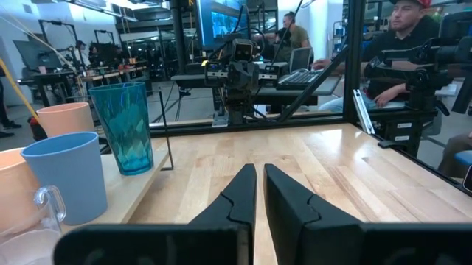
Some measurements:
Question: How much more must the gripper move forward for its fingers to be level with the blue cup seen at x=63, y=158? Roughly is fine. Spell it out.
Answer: fifteen centimetres

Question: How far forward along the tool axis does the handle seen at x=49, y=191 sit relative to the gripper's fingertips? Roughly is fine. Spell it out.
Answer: eleven centimetres

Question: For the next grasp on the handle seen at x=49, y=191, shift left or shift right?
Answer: left

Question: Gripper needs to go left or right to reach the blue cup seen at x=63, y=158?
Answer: left

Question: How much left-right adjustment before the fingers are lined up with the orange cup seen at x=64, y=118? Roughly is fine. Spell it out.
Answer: twenty-nine centimetres to the left

